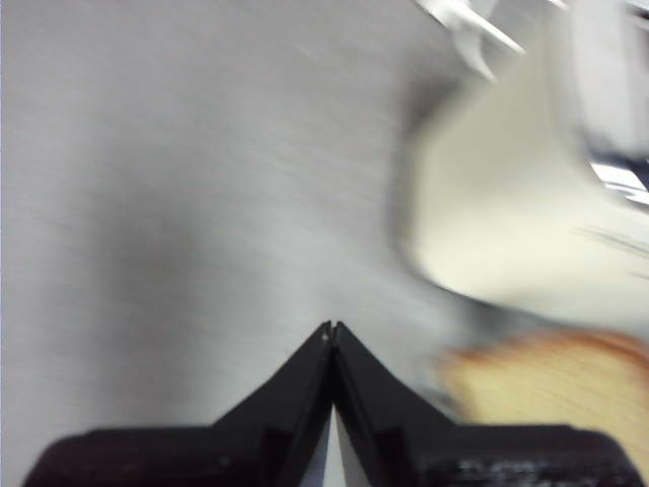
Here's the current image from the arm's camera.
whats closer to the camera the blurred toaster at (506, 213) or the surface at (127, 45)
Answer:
blurred toaster at (506, 213)
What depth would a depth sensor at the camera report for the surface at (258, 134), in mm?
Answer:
362
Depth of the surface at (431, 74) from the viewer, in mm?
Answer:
454
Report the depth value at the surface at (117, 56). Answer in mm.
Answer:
345
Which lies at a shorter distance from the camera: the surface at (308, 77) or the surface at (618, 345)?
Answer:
surface at (618, 345)
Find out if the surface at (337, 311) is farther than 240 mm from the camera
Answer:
Yes
